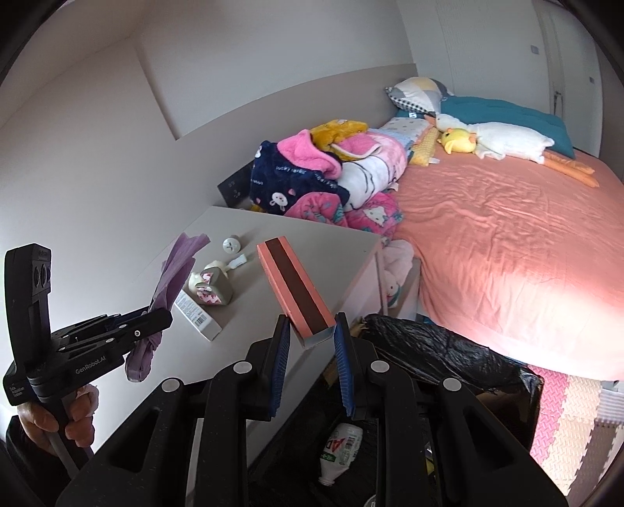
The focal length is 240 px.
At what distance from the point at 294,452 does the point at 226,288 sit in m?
0.29

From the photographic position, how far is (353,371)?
7.4 cm

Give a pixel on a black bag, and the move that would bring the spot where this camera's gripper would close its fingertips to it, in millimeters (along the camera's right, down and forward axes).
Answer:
(449, 347), offset (197, 87, 161)

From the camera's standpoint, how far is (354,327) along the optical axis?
0.35 meters

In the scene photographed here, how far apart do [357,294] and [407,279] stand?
1.287 feet

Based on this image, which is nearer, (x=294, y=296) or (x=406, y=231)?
(x=294, y=296)

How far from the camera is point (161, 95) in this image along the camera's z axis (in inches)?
15.74

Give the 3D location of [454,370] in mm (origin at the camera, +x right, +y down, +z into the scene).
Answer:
(214, 162, 287)

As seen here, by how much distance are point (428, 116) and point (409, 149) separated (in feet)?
1.76

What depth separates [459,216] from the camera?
0.70 meters

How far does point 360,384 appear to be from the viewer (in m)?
0.07

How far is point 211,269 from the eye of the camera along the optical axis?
0.31m

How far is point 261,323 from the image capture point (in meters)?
0.30

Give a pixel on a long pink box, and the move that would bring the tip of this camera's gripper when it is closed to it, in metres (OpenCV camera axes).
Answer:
[296, 289], offset (-0.009, -0.023, -0.005)

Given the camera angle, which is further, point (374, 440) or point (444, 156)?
point (444, 156)

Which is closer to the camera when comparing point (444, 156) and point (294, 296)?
point (294, 296)

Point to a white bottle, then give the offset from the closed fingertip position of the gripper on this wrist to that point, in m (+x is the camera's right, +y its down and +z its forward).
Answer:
[339,452], offset (0.051, 0.325, 0.218)

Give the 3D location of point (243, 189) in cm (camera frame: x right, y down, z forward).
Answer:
(-21.2, -22.4, 69.3)

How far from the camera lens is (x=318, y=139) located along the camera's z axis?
2.215ft

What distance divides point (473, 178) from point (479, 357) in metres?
0.90
